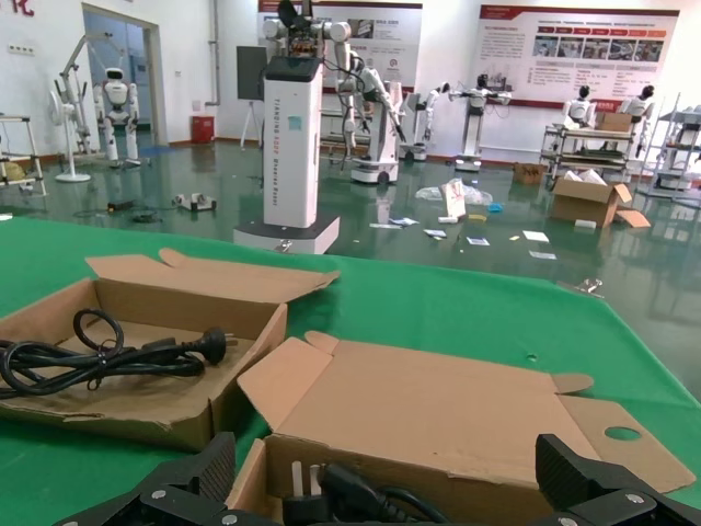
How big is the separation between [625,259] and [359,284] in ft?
11.611

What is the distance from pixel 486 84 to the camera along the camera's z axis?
6645 millimetres

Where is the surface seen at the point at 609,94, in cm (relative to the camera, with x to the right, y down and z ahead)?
(378.5, -252.1, 626.2)

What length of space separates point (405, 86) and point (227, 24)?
3078 millimetres

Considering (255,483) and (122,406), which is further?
(122,406)

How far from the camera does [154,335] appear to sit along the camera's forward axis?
0.503m

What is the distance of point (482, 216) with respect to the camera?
4.383 m

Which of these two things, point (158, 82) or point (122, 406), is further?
point (158, 82)

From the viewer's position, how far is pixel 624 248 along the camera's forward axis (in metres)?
3.703

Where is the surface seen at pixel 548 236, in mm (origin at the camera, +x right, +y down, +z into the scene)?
(1792, -271, 3924)

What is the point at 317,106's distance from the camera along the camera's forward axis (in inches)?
100.43

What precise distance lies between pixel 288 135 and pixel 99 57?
4.852 m

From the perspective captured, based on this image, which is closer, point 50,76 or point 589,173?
point 589,173

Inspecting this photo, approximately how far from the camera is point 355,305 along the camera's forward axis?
2.026 feet

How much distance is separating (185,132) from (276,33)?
5.074 m

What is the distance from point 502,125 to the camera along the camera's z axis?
6.739 meters

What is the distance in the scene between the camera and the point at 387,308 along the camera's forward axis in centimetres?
61.4
